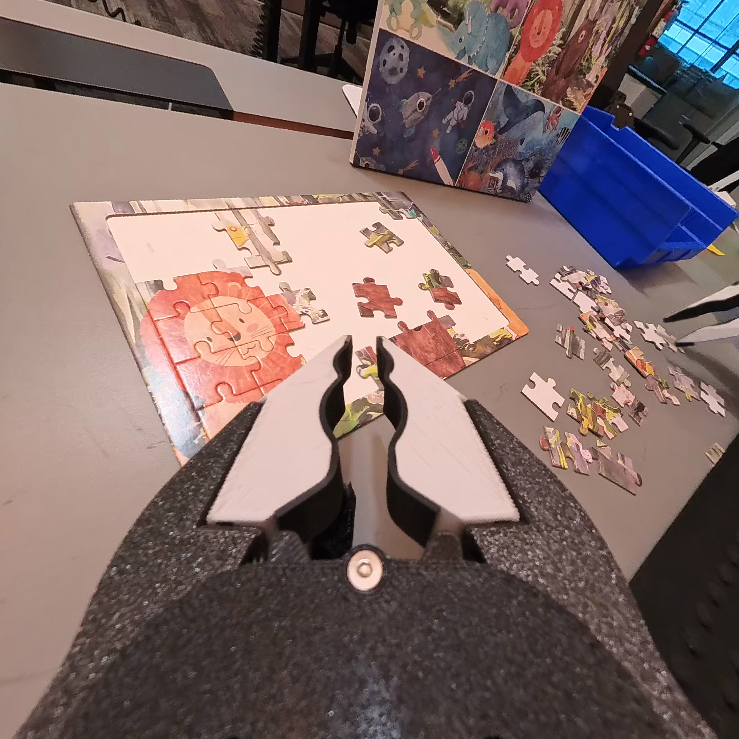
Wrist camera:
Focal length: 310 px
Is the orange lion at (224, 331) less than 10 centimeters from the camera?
No
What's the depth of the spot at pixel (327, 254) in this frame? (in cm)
26.0 centimeters.
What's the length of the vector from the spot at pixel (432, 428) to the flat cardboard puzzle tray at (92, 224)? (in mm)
My estimate is 250 millimeters.
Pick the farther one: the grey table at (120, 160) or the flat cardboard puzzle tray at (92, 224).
The grey table, by depth.
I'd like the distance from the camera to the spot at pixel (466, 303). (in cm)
I'd say 29.0 centimeters.
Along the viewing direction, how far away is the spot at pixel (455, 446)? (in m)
It's 0.080 meters away.
